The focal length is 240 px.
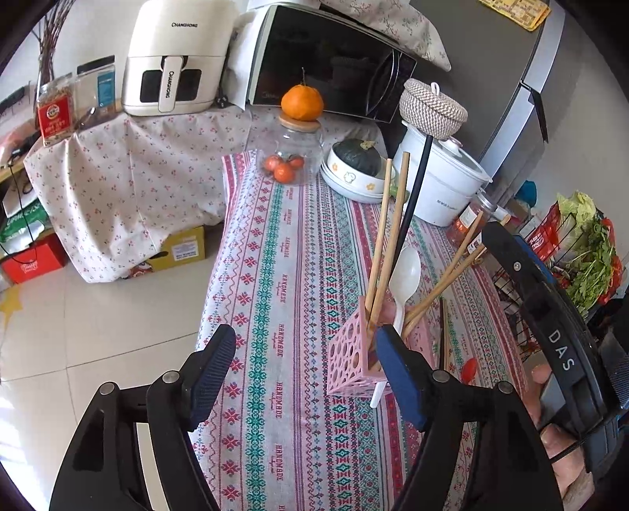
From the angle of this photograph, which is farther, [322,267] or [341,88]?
[341,88]

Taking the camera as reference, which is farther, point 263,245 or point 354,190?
point 354,190

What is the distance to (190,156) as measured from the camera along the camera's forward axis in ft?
1.562

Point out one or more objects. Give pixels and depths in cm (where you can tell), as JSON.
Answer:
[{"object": "pink holder", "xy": [356, 360]}, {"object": "patterned tablecloth", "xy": [291, 275], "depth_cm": 32.9}]

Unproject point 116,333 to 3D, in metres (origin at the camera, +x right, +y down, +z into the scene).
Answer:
(-0.487, 0.175, 0.457)

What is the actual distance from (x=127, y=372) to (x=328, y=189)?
25.04 inches

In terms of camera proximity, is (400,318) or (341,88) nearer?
(400,318)

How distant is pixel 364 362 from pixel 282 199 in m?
0.337

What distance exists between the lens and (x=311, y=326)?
0.960ft

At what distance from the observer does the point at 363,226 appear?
0.450 m

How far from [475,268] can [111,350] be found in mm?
928

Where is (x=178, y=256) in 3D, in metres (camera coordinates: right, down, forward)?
(-0.359, -0.024, 0.605)

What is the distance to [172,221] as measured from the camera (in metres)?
0.525

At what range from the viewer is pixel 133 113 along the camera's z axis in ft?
1.100

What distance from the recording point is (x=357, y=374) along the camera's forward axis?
0.182 m

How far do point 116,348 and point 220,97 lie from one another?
0.666m

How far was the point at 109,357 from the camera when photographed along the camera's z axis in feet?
1.356

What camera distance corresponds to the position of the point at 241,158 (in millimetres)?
530
